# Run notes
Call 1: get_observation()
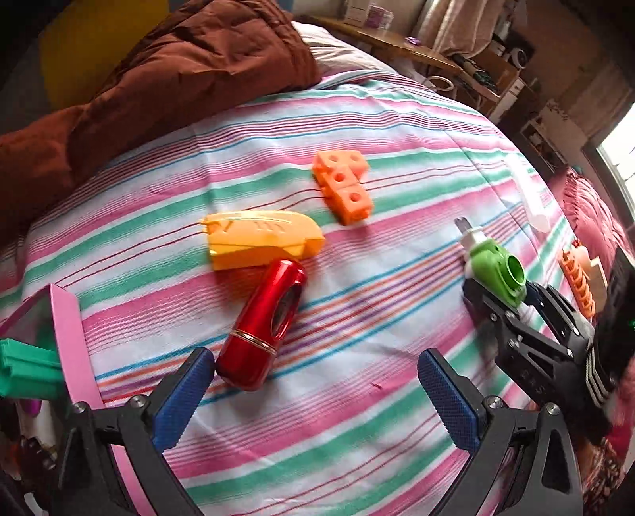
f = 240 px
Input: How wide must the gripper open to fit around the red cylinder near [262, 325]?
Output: 0.025 metres
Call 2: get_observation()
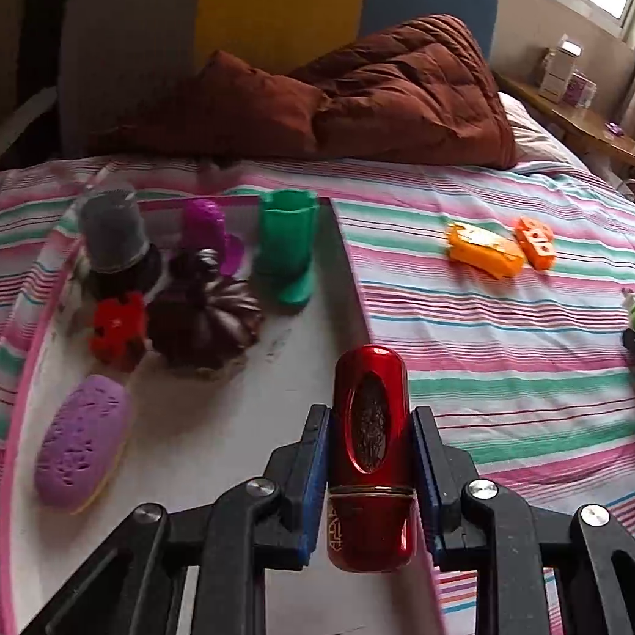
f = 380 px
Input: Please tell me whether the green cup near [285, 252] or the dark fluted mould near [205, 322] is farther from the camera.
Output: the green cup
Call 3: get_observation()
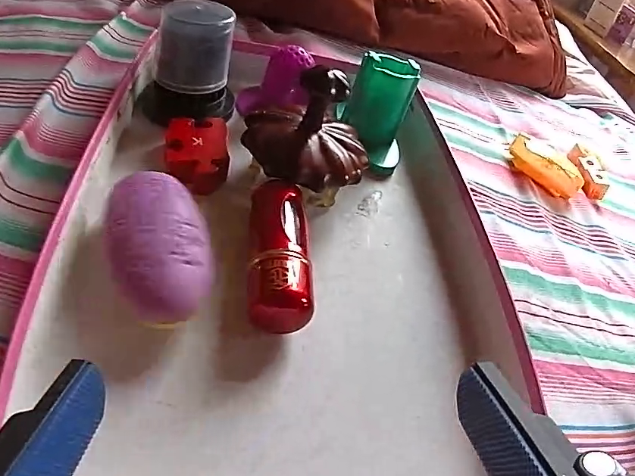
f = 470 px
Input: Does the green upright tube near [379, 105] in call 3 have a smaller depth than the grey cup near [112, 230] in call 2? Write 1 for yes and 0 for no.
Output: 0
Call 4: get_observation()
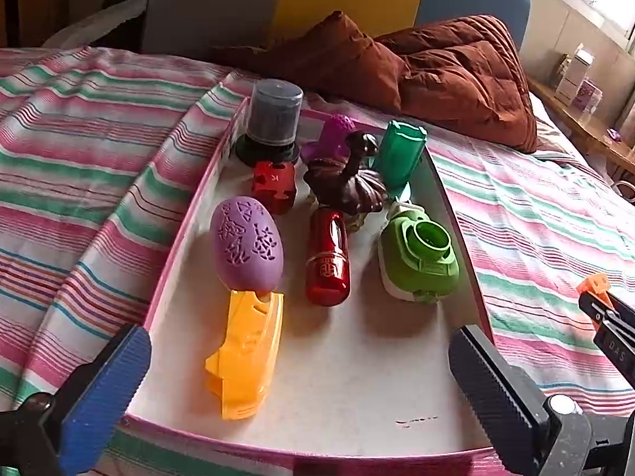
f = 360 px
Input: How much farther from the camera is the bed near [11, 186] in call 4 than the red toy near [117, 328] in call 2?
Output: 0.053 metres
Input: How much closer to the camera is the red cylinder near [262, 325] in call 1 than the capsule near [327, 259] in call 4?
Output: 0.104 metres
